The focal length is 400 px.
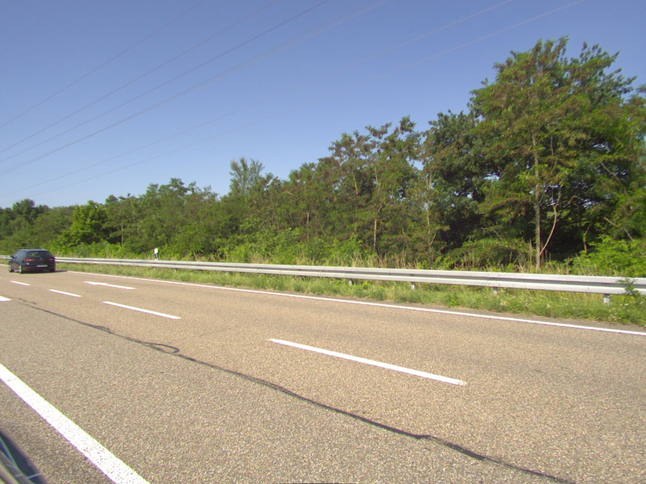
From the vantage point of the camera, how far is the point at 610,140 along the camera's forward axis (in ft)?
59.0

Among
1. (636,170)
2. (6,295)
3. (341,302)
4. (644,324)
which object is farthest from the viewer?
(636,170)

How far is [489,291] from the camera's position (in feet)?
29.0

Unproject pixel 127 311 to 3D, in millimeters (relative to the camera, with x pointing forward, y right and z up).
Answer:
(9238, -4498, -1551)

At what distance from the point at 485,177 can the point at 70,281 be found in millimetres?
20631

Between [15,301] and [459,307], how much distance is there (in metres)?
12.0

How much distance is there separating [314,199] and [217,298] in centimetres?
1588

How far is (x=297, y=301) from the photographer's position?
10350mm

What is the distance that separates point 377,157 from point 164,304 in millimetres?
15525

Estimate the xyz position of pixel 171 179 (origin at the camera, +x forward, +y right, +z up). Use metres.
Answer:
(36.83, -13.86, 5.58)

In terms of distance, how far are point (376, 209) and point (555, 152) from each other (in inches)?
357

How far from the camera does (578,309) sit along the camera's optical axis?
7409 mm

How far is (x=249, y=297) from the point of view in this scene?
11590 mm

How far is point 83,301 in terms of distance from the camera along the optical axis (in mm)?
11197

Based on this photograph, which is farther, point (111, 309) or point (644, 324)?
point (111, 309)

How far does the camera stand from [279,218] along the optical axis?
25323mm

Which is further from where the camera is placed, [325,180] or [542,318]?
[325,180]

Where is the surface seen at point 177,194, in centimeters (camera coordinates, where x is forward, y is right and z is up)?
(3830, -1388, 444)

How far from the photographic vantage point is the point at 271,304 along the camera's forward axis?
1007cm

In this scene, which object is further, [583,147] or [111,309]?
[583,147]

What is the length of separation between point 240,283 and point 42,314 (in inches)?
242

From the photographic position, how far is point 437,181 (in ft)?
73.7

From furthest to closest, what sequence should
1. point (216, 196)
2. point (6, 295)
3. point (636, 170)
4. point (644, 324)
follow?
point (216, 196), point (636, 170), point (6, 295), point (644, 324)
